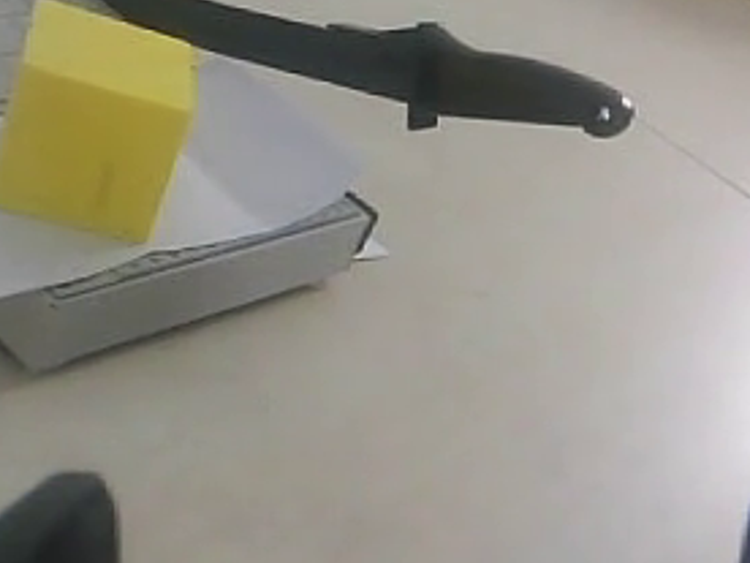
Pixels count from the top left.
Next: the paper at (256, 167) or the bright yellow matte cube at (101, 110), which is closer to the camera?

Checking the paper at (256, 167) against the bright yellow matte cube at (101, 110), the one with less depth is the bright yellow matte cube.

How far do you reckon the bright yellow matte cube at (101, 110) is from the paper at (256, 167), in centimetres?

The distance separating the bright yellow matte cube at (101, 110) and the paper at (256, 167) is roughly 11.7 centimetres.

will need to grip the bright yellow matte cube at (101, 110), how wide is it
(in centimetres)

The bright yellow matte cube at (101, 110) is approximately 5.9 centimetres in width.

